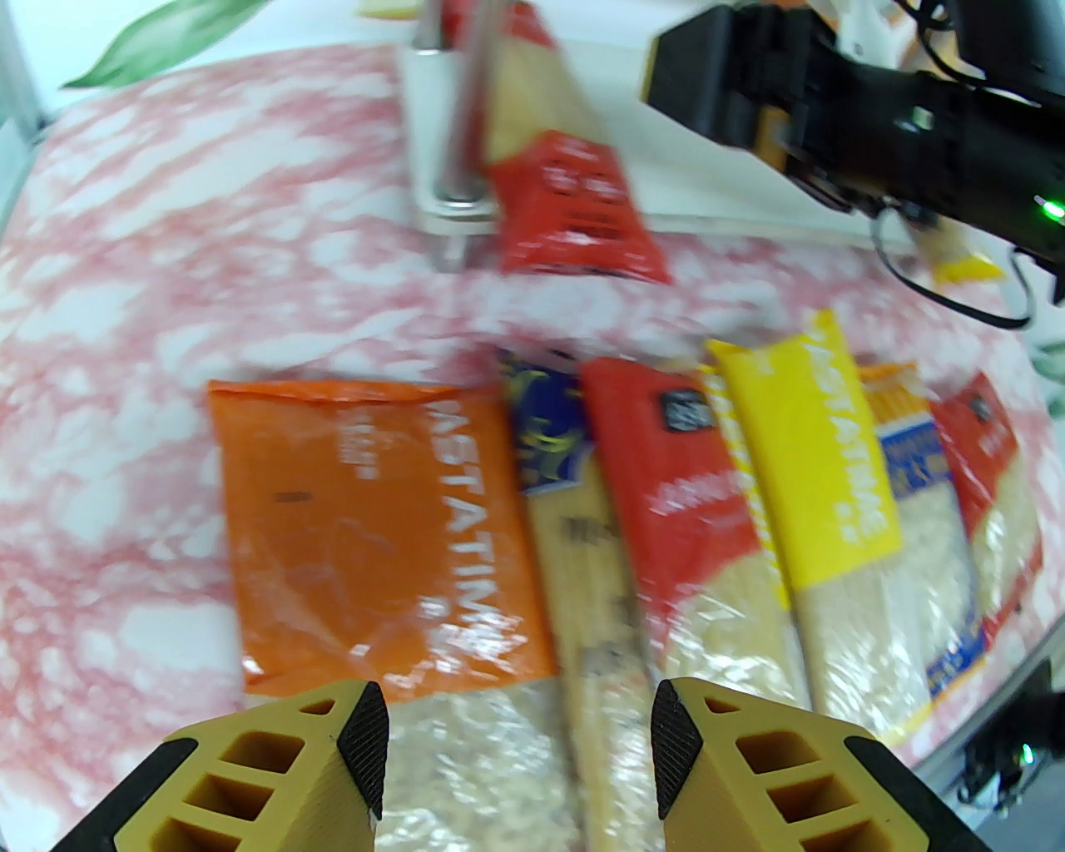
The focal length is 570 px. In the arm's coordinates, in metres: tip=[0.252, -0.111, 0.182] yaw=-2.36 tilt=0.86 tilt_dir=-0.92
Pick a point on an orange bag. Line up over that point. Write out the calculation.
Orange bag: pixel (349, 516)
Where the gripper would land: (437, 662)
Gap right in the image ≈ -0.038 m
Gap up in the image ≈ 0.059 m
Image right, in the arm's axes = (cos(yaw), sin(yaw)) = (cos(-2.36), sin(-2.36)) = (-0.710, -0.704)
Image up, in the arm's axes = (-sin(yaw), cos(yaw)) = (0.704, -0.710)
Move = gap right × image right + gap up × image up = -0.038 × (-0.710, -0.704) + 0.059 × (0.704, -0.710) = (0.069, -0.015) m
Goal = tip + move = (0.252, -0.111) + (0.069, -0.015) = (0.321, -0.126) m
Length of the move = √(0.069² + (-0.015)²) = 0.071 m
Lined up to begin with (within 0.02 m)? 0.071 ≥ 0.02, so no
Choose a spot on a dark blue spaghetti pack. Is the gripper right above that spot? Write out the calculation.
Dark blue spaghetti pack: pixel (573, 534)
Where the gripper would land: (437, 662)
Gap right in the image ≈ 0.058 m
Gap up in the image ≈ 0.054 m
Image right, in the arm's axes = (cos(yaw), sin(yaw)) = (cos(-2.36), sin(-2.36)) = (-0.710, -0.704)
Image up, in the arm's axes = (-sin(yaw), cos(yaw)) = (0.704, -0.710)
Move = gap right × image right + gap up × image up = 0.058 × (-0.710, -0.704) + 0.054 × (0.704, -0.710) = (-0.003, -0.079) m
Goal = tip + move = (0.252, -0.111) + (-0.003, -0.079) = (0.249, -0.190) m
Length of the move = √((-0.003)² + (-0.079)²) = 0.079 m
Lined up (within 0.02 m)? 0.079 ≥ 0.02, so no
